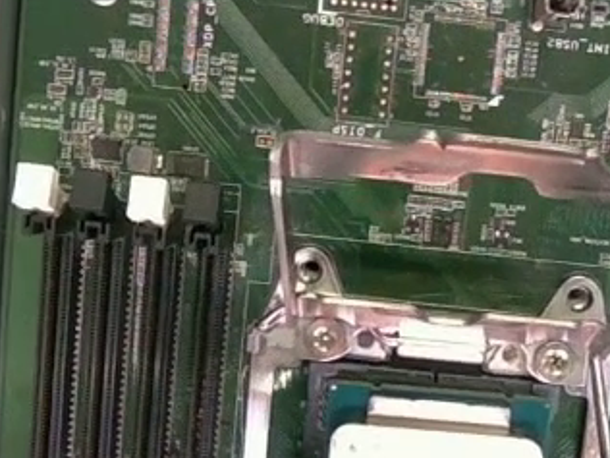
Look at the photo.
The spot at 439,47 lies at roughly 0.15 m from the camera.
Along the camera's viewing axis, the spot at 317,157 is 0.11 m out.
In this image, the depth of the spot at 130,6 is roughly 0.16 m.
